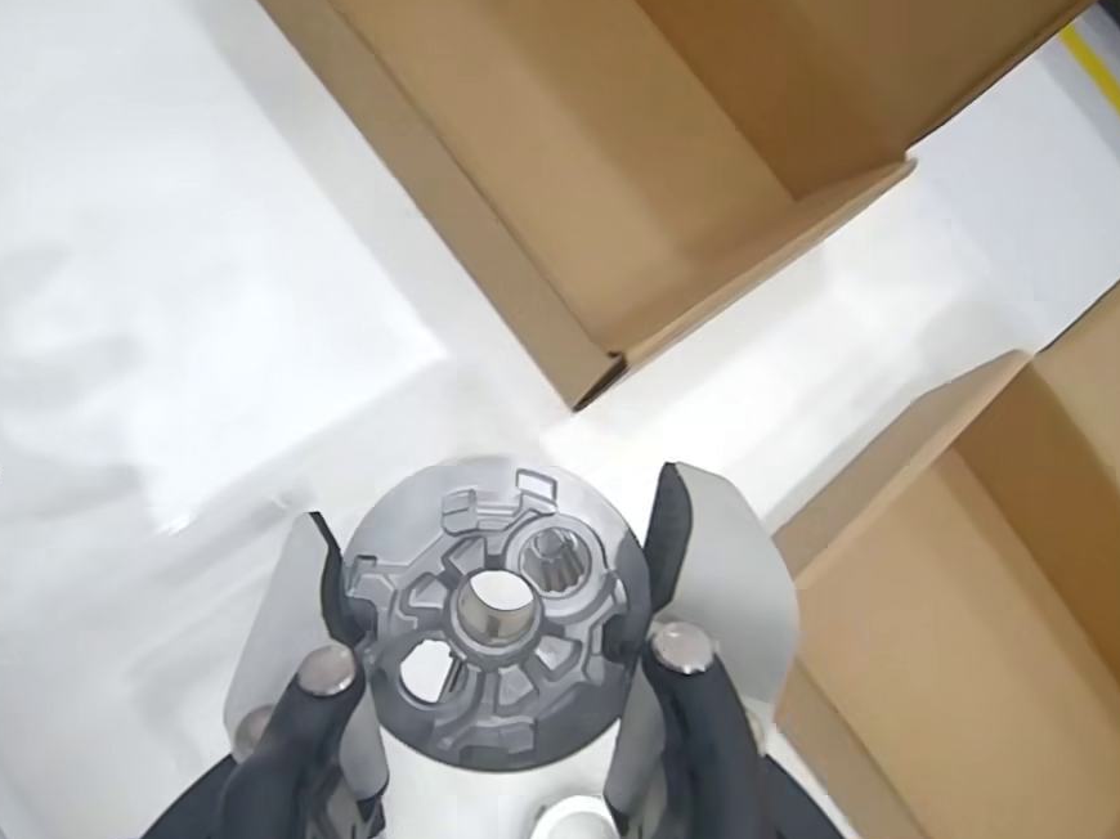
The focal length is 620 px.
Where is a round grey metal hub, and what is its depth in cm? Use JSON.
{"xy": [514, 555], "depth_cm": 10.4}
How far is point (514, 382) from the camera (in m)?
0.315
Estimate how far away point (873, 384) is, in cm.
36.1
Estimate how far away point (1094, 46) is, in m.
0.505
